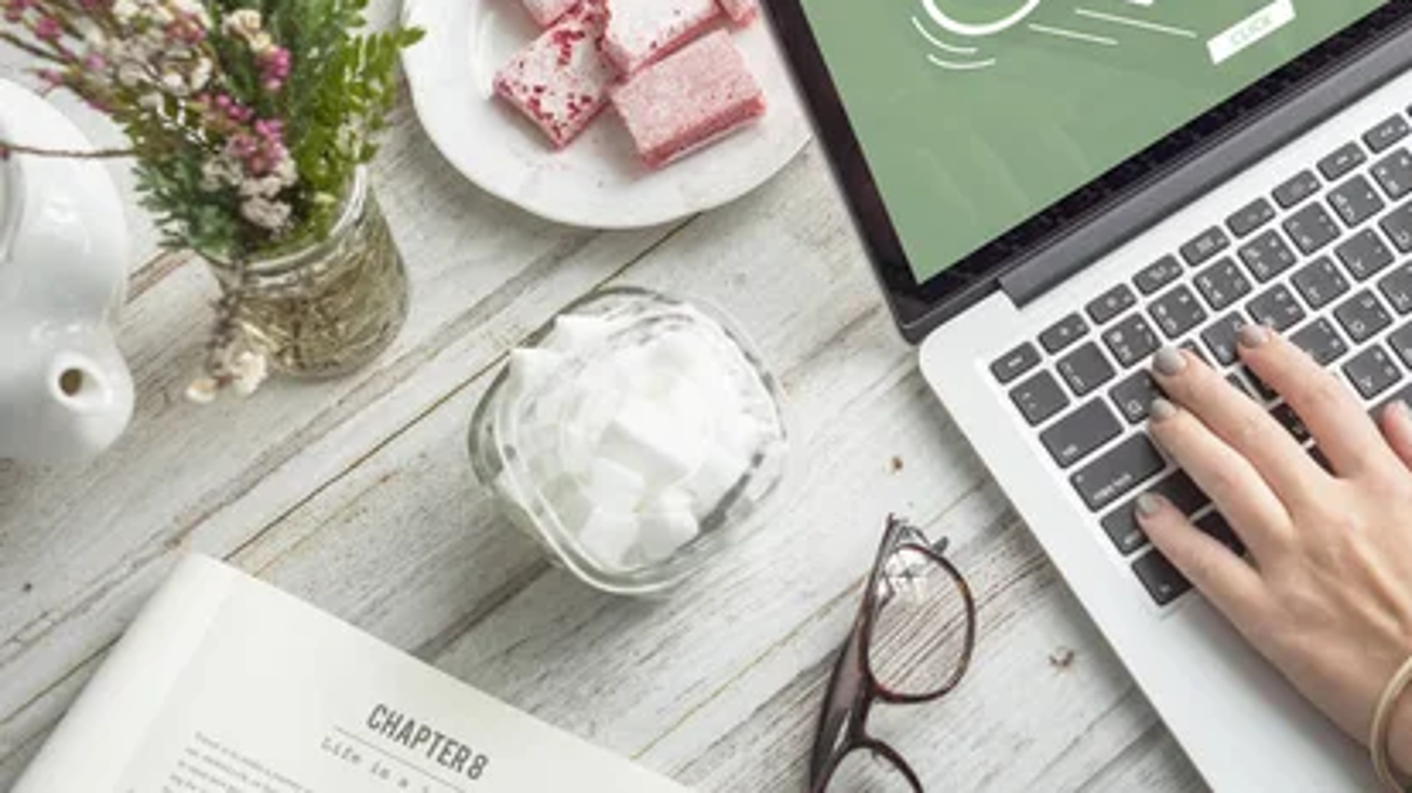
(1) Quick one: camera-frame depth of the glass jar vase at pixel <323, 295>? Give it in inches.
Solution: 43.7 in
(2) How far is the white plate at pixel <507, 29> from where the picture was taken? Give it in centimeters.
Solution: 120.1 cm
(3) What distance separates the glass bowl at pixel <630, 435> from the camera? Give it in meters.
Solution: 1.078 m
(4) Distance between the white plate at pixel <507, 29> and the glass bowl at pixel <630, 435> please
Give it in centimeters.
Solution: 19.3 cm
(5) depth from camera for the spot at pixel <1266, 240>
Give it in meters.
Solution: 1.159 m
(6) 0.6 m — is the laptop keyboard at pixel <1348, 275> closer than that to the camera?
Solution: no
